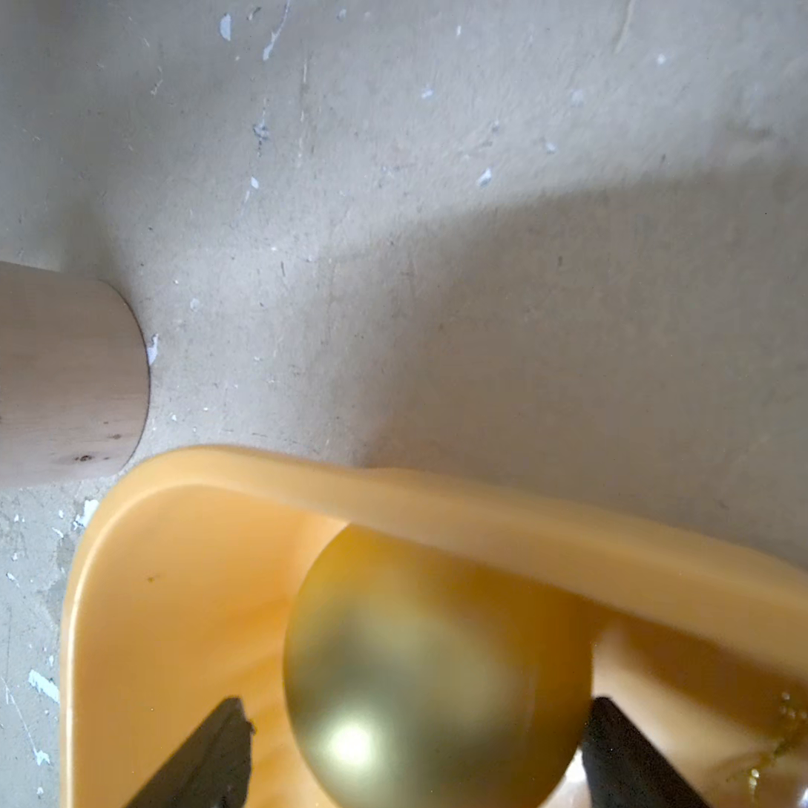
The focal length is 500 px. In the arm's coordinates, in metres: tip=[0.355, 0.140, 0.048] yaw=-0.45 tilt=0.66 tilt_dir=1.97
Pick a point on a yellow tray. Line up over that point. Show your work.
Yellow tray: pixel (166, 577)
Going straight down, the gripper lands at: (416, 728)
Offset right in the picture ≈ -0.056 m
Offset up in the picture ≈ 0.022 m
Picture right, in the arm's axes = (cos(yaw), sin(yaw)) = (cos(-0.45), sin(-0.45)) = (0.900, -0.435)
Picture up, in the arm's axes = (-sin(yaw), cos(yaw)) = (0.435, 0.900)
Move = offset right * picture right + offset up * picture up = -0.056 * (0.900, -0.435) + 0.022 * (0.435, 0.900) = (-0.041, 0.044) m
New position = tip + move = (0.355, 0.140) + (-0.041, 0.044) = (0.314, 0.184) m
Distance to move = sqrt((-0.041)^2 + 0.044^2) = 0.060 m
Already lined up (within 0.02 m)? 0.060 >= 0.02, so no
